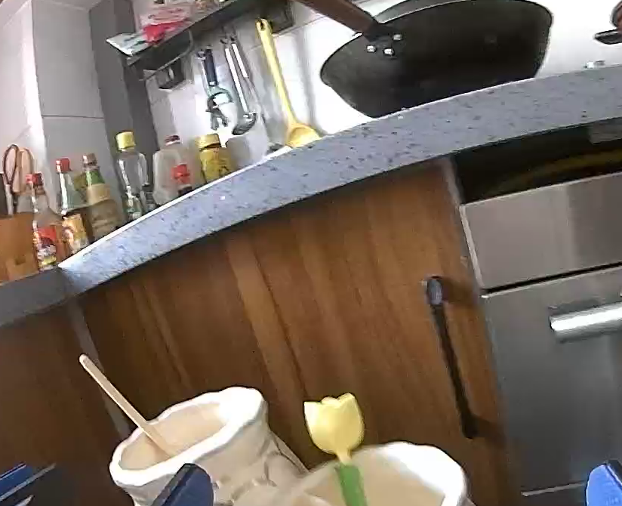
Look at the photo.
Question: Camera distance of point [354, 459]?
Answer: It's 19 centimetres away.

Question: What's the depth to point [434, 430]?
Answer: Point [434, 430] sits about 40 centimetres away.

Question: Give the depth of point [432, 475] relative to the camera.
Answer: 16 centimetres from the camera.

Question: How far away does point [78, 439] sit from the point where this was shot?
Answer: Maybe 49 centimetres.

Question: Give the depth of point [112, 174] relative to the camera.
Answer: About 107 centimetres.

